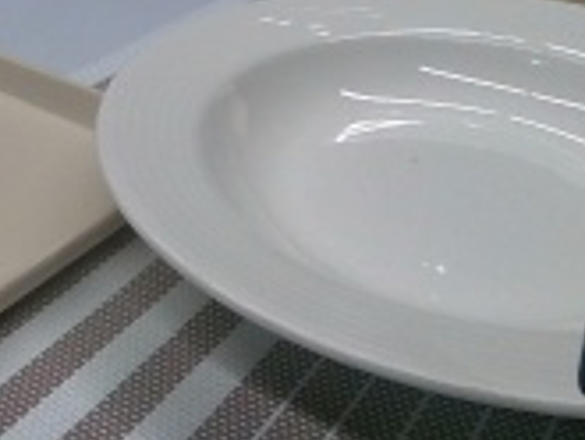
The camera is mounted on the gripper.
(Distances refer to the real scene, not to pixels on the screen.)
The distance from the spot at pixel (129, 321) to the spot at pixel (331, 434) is six centimetres.
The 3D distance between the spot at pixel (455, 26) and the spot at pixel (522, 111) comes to four centimetres.
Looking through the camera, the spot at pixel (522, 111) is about twenty-eight centimetres away.
